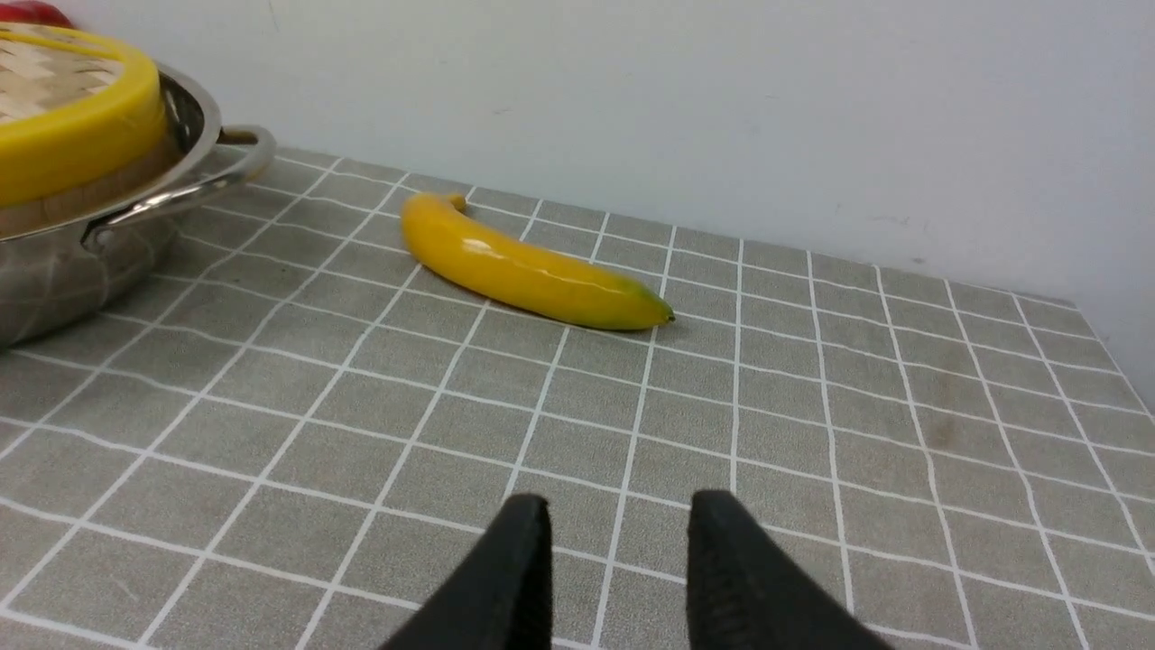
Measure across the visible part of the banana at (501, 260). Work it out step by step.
True span ≈ 16.9 cm
Edges: (401, 212), (644, 329)
Apparent span = √((644 - 401)² + (329 - 212)²) = 270 px
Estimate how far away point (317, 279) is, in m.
0.479
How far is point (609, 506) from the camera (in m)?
0.358
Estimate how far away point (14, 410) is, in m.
0.358
